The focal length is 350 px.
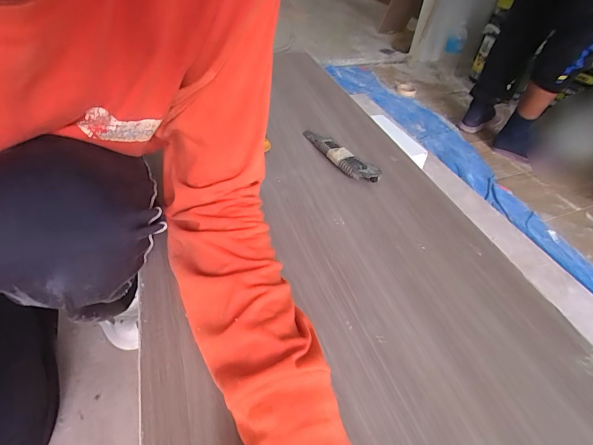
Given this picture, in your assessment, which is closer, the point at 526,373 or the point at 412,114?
the point at 526,373

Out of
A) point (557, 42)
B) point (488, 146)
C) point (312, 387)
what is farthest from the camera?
point (488, 146)

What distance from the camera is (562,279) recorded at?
0.80 metres

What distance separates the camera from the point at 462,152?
122.2 centimetres

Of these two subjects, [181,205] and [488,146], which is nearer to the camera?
[181,205]

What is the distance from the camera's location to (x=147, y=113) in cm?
27.3

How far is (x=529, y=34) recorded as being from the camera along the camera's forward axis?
1.03m

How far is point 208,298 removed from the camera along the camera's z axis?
287mm

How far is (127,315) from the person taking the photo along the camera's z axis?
0.57m

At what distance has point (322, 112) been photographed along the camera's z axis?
0.64 metres

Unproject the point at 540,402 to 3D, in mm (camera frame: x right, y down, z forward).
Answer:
(199, 147, 285)

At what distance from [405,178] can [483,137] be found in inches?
40.94

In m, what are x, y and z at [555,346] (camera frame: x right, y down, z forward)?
(0.237, 0.113, 0.318)

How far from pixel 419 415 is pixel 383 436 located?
1.35 inches

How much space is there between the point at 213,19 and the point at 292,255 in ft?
0.76

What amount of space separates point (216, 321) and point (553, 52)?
120.9 cm

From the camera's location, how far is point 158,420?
0.25 metres

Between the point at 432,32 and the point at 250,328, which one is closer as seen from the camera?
the point at 250,328

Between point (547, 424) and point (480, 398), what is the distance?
0.166 ft

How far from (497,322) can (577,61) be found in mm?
1009

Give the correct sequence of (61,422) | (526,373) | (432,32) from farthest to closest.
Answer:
(432,32) > (61,422) > (526,373)

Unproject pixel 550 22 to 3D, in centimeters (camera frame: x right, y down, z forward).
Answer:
(70.4, -55.3, 96.8)

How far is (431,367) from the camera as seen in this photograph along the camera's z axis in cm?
30.1
